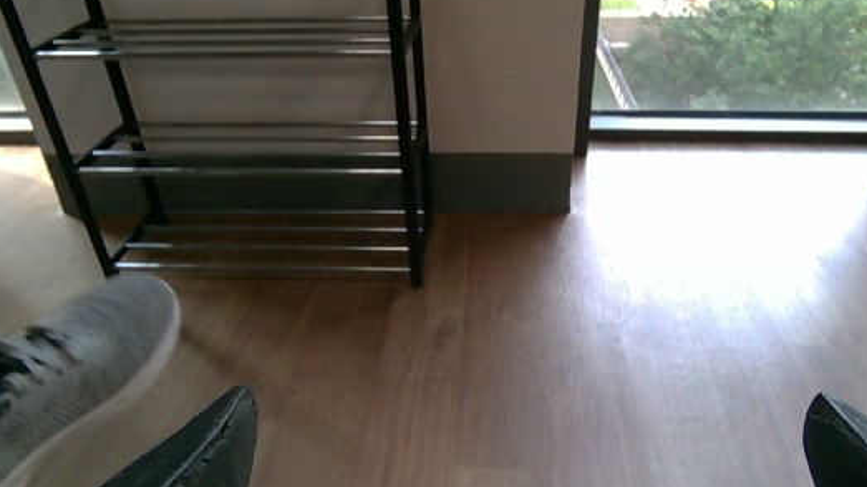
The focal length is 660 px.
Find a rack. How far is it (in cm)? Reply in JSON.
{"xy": [151, 153], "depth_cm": 115.5}
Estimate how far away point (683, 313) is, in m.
0.937
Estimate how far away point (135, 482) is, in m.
0.075
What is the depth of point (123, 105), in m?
1.114
